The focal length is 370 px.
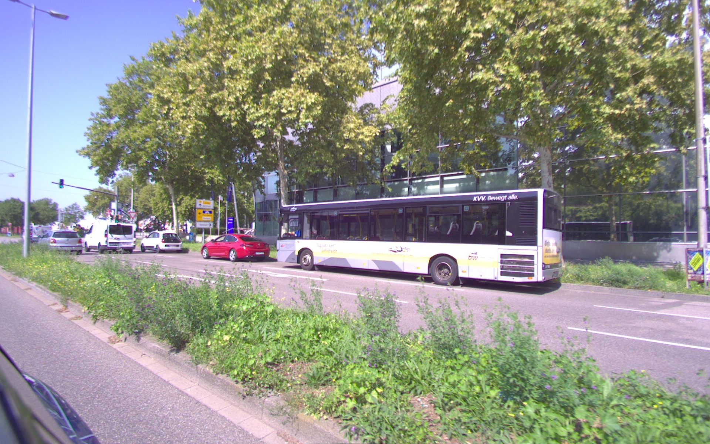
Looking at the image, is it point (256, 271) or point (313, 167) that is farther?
point (313, 167)

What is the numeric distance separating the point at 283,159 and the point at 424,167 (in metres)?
9.33

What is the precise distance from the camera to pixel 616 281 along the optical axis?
10.5 meters

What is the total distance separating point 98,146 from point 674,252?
38.3m

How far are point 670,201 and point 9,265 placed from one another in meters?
27.3

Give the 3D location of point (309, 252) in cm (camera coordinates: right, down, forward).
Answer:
(-159, 124, 1479)

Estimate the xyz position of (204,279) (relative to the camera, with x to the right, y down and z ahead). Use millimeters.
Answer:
(-4432, 1735, 11297)

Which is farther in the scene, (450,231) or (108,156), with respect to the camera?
(108,156)

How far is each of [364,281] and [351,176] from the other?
11.6 m

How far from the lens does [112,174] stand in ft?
108

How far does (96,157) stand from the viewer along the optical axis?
3045 centimetres

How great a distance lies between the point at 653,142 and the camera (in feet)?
39.6

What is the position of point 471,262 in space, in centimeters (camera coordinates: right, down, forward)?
(342, 112, 1035)

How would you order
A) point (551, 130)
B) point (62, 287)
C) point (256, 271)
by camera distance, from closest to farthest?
point (62, 287)
point (551, 130)
point (256, 271)

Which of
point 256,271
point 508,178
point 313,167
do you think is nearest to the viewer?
point 256,271

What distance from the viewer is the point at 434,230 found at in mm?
11512

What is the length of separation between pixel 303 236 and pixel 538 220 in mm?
8726

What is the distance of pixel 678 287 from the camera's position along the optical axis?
31.6ft

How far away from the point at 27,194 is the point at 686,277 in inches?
951

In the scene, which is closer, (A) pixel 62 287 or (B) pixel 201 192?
(A) pixel 62 287

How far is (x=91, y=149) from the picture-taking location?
29.9 metres

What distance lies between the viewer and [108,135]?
1188 inches

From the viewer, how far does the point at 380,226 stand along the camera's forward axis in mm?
13610
